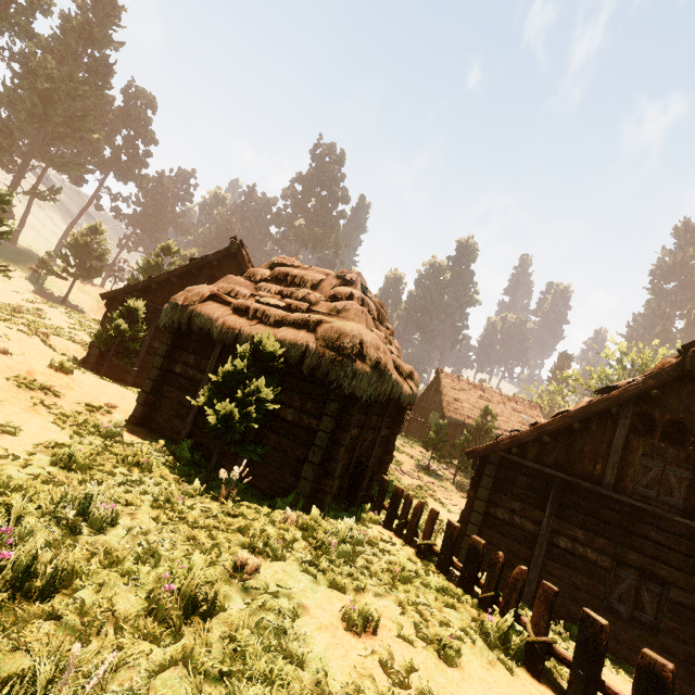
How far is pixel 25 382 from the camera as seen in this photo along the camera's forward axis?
892cm

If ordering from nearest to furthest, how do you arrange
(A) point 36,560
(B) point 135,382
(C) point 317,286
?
(A) point 36,560 → (C) point 317,286 → (B) point 135,382

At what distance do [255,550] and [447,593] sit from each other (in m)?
3.20

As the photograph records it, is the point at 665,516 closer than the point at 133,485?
No

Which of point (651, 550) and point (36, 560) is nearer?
point (36, 560)

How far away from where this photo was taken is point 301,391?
862cm

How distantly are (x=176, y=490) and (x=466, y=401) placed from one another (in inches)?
1290

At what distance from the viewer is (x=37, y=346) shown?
12055mm

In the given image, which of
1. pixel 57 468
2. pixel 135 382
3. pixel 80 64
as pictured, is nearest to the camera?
pixel 57 468

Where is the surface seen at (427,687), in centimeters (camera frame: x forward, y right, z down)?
(358, 82, 351)

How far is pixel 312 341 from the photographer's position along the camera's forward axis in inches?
322

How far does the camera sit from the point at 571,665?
419 cm

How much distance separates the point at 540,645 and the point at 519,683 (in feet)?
1.86

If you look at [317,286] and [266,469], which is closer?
[266,469]

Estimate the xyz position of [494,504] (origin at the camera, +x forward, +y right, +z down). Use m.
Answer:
(10.43, 4.42, 4.71)

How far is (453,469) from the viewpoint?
1179 inches

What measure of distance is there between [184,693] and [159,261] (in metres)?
32.2

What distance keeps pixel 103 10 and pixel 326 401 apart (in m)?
60.0

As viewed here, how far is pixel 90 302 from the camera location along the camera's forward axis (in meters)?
42.4

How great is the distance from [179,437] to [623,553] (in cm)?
1194

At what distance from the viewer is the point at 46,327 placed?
18.7 metres

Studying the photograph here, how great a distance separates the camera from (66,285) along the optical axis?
40.9 m

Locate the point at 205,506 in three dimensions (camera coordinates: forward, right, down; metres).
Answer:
(5.80, -2.37, 2.66)
